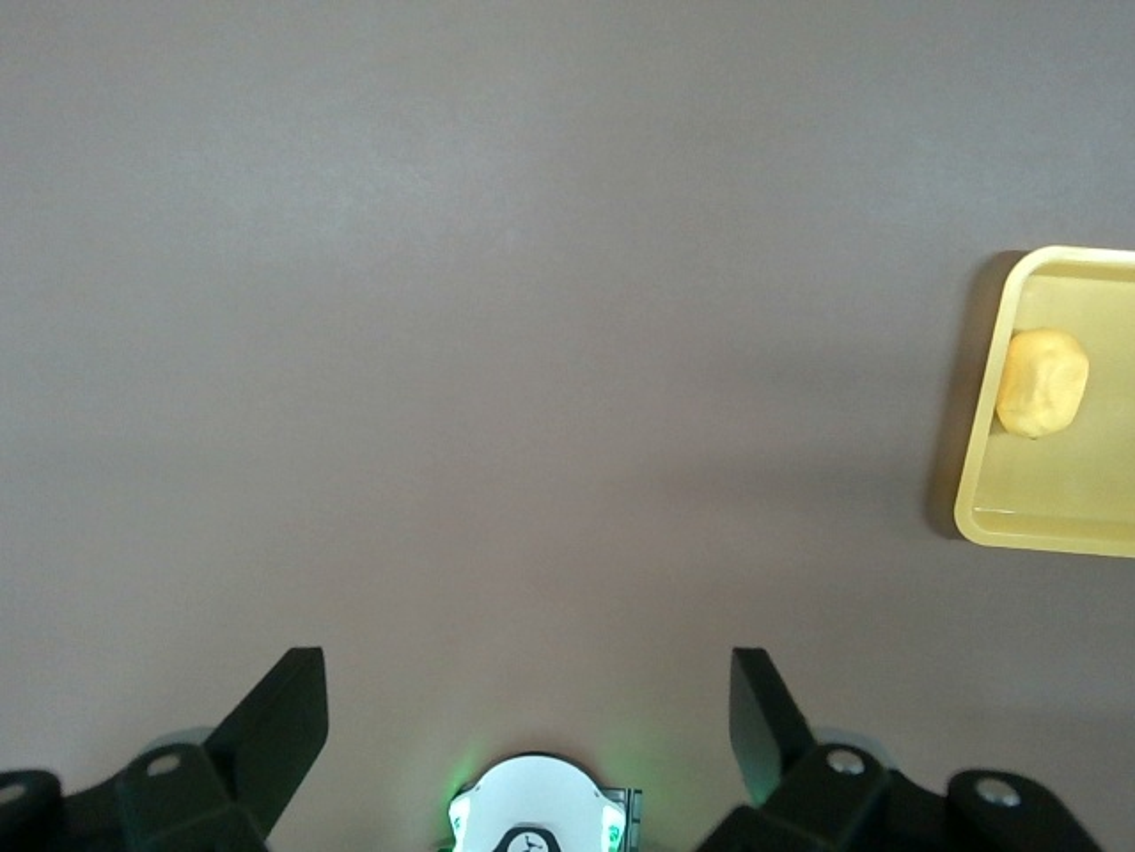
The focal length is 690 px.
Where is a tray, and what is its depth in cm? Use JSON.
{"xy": [1057, 492], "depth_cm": 62.1}
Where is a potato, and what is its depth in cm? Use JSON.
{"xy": [1047, 362], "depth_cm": 56.2}
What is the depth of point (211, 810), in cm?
8.8
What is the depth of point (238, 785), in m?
0.114
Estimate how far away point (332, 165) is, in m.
0.586
